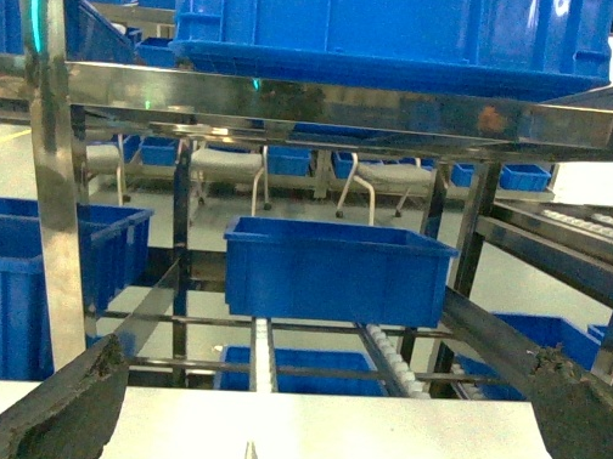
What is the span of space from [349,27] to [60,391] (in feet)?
1.378

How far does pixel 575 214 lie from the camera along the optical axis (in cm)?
136.4

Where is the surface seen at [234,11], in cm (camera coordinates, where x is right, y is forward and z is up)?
(-6.3, 42.3, 19.0)

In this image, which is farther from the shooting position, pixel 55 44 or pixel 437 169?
pixel 437 169

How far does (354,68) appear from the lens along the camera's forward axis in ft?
1.471

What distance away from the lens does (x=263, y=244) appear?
959 mm

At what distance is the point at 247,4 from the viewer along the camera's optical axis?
42.3 centimetres

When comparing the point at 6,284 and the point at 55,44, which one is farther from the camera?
the point at 6,284

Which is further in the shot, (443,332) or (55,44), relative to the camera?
(443,332)

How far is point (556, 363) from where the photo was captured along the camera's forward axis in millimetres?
93

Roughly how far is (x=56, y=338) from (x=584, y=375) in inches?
21.13

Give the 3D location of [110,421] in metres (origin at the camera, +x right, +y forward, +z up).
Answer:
(-0.037, 0.087, -0.036)

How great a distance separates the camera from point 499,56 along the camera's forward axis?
451mm

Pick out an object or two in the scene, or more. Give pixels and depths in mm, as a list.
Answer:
- table (372, 449): 503 mm

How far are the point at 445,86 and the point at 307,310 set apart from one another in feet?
2.048

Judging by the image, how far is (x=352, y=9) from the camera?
0.432 meters

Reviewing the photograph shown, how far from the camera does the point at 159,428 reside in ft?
1.622

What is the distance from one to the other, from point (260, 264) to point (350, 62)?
589 mm
